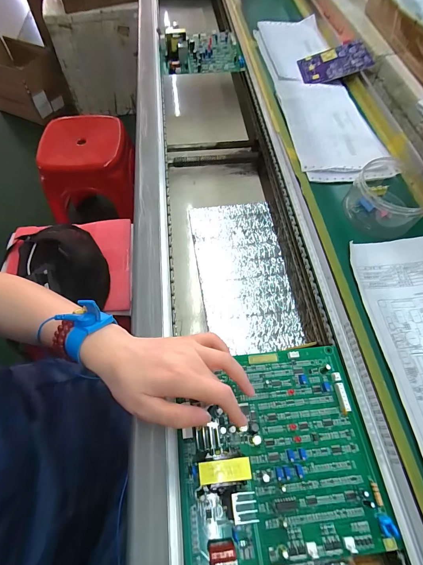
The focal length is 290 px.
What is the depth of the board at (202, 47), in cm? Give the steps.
Edges: (160, 51), (240, 49)
Actual size ≈ 17.7 cm
Size in pixels = √((240 - 160)² + (51 - 49)²) = 80 px
Distance = focal length · actual size / size in pixels = 290 · 17.7 / 80 = 64.2 cm
